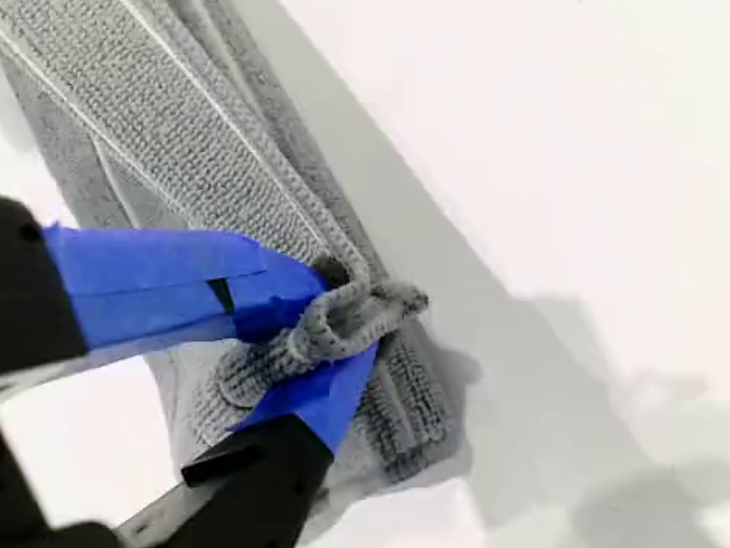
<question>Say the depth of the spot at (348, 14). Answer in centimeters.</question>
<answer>Around 17.8 cm</answer>
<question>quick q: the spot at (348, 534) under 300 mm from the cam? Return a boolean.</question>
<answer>True</answer>
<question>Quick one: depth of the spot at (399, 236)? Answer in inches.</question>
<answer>Around 7.2 in</answer>
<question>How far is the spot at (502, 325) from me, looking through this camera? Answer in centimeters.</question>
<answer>Around 17.2 cm</answer>
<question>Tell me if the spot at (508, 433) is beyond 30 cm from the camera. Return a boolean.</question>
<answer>False</answer>
